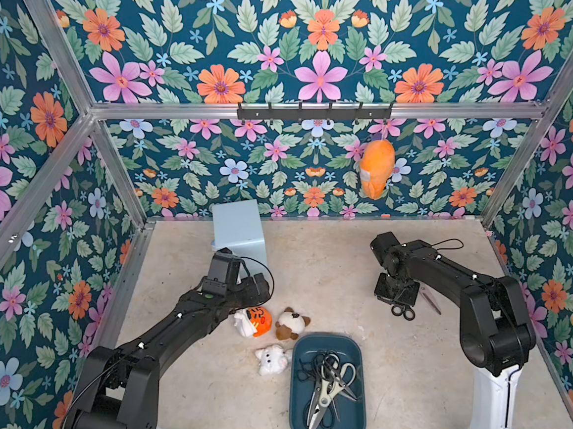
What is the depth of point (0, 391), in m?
0.701
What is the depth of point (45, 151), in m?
0.824
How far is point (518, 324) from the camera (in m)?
0.560
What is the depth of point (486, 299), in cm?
55.3
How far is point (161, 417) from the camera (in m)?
0.831
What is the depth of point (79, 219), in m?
0.957
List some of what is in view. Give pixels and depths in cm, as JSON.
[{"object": "orange hanging plush toy", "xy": [378, 158], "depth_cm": 98.5}, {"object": "brown dog plush toy", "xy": [289, 324], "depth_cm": 94.6}, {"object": "white plush toy", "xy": [274, 359], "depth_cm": 87.9}]
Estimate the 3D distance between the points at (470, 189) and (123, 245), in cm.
114.4
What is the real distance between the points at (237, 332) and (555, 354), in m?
0.837
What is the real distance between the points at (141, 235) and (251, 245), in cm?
48.1
